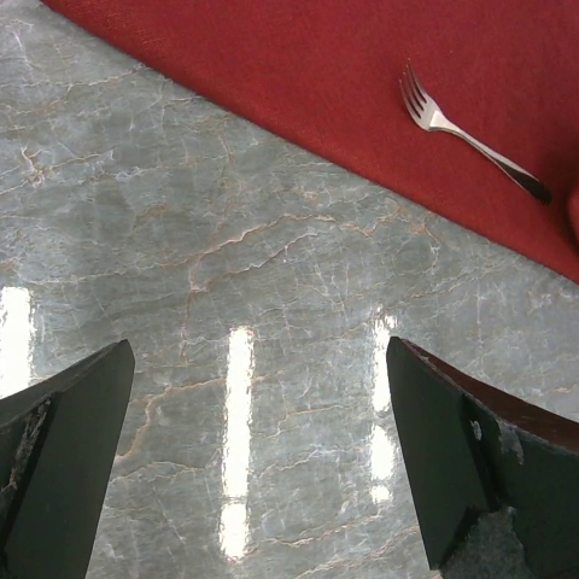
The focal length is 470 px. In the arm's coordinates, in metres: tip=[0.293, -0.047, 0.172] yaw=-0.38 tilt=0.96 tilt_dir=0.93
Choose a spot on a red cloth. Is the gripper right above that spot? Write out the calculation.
Red cloth: pixel (526, 72)
Spot straight below the gripper: (173, 328)
Error right in the image ≈ 0.301 m
Error up in the image ≈ 0.215 m
Image right, in the arm's axes = (cos(yaw), sin(yaw)) = (cos(-0.38), sin(-0.38)) = (0.929, -0.371)
Image up, in the arm's axes = (-sin(yaw), cos(yaw)) = (0.371, 0.929)
Move = error right × image right + error up × image up = 0.301 × (0.929, -0.371) + 0.215 × (0.371, 0.929) = (0.359, 0.088) m
Goal = tip + move = (0.293, -0.047) + (0.359, 0.088) = (0.652, 0.041) m
Length of the move = √(0.359² + 0.088²) = 0.370 m
Lined up (within 0.02 m)? 0.370 ≥ 0.02, so no
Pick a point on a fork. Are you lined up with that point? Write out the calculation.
Fork: pixel (423, 109)
Spot straight below the gripper: (173, 328)
Error right in the image ≈ 0.188 m
Error up in the image ≈ 0.165 m
Image right, in the arm's axes = (cos(yaw), sin(yaw)) = (cos(-0.38), sin(-0.38)) = (0.929, -0.371)
Image up, in the arm's axes = (-sin(yaw), cos(yaw)) = (0.371, 0.929)
Move = error right × image right + error up × image up = 0.188 × (0.929, -0.371) + 0.165 × (0.371, 0.929) = (0.236, 0.084) m
Goal = tip + move = (0.293, -0.047) + (0.236, 0.084) = (0.529, 0.037) m
Length of the move = √(0.236² + 0.084²) = 0.251 m
Lined up (within 0.02 m)? 0.251 ≥ 0.02, so no
